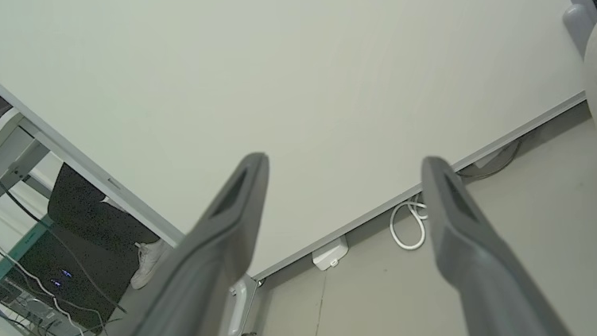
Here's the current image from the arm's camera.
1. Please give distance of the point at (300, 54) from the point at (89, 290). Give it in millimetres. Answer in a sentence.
Going straight from the point at (300, 54) to the point at (89, 290) covers 1649 mm.
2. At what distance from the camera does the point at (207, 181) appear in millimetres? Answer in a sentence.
The estimated depth of the point at (207, 181) from the camera is 918 mm.
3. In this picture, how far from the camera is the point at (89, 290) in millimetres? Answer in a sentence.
The depth of the point at (89, 290) is 1857 mm.
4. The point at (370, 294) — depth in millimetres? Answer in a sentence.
The point at (370, 294) is at a depth of 833 mm.
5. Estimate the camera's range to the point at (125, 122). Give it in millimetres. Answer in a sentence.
By my estimate, the point at (125, 122) is 857 mm from the camera.
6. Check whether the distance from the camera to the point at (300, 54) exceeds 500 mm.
yes
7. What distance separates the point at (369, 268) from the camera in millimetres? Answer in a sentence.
By my estimate, the point at (369, 268) is 891 mm from the camera.
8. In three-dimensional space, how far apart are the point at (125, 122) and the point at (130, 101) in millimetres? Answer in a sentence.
The straight-line distance between the point at (125, 122) and the point at (130, 101) is 56 mm.
